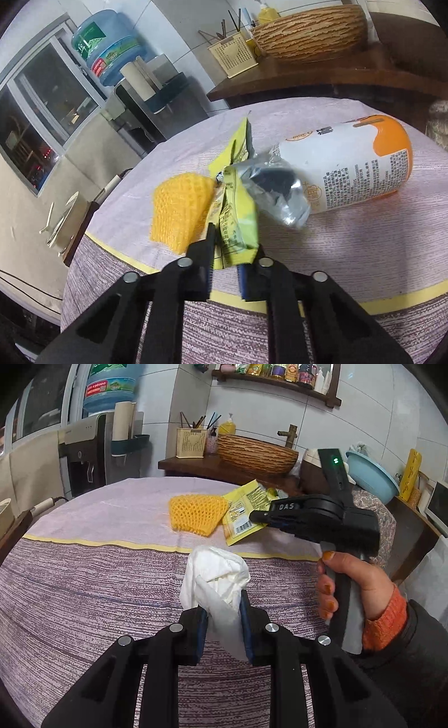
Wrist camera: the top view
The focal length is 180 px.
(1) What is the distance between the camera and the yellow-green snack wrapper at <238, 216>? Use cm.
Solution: 9.7cm
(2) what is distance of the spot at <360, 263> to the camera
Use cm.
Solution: 8.8cm
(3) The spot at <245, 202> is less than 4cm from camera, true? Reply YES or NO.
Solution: NO
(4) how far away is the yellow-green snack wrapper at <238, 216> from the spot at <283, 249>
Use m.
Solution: 0.062m
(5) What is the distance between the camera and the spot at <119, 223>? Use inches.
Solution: 11.5in
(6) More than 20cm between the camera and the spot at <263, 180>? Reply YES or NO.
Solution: NO
